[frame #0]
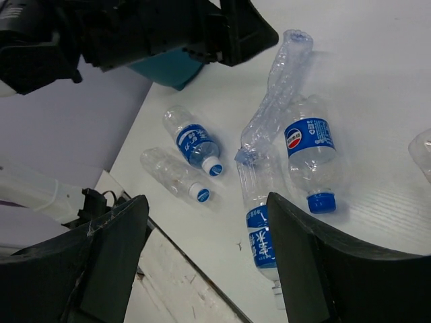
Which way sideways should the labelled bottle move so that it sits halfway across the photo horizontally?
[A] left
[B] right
A
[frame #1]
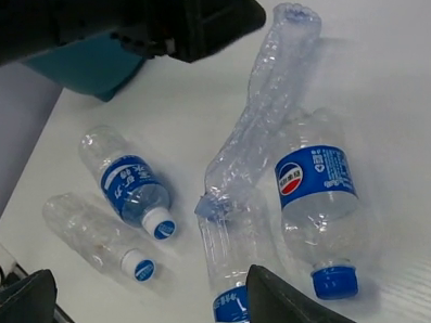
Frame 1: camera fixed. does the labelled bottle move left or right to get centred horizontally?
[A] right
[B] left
B
